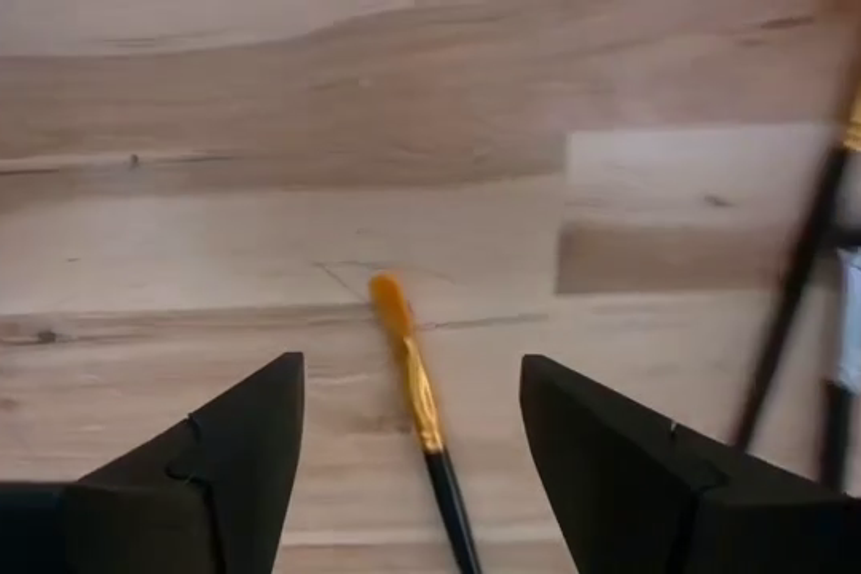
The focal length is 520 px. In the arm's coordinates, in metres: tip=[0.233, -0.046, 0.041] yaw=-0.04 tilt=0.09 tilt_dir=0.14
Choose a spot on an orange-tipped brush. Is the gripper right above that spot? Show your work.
Orange-tipped brush: at (416, 396)
Spot straight below the gripper: (384, 310)
Gap right in the image ≈ 0.010 m
Gap up in the image ≈ -0.027 m
Image right, in the arm's axes = (cos(yaw), sin(yaw)) = (cos(-0.04), sin(-0.04)) = (0.999, -0.040)
Image up, in the arm's axes = (-sin(yaw), cos(yaw)) = (0.040, 0.999)
Move = gap right × image right + gap up × image up = 0.010 × (0.999, -0.040) + (-0.027) × (0.040, 0.999) = (0.009, -0.027) m
New position = tip + move = (0.233, -0.046) + (0.009, -0.027) = (0.242, -0.073) m
Distance to move = √(0.009² + (-0.027)²) = 0.028 m
Lined up (within 0.02 m)? 0.028 ≥ 0.02, so no
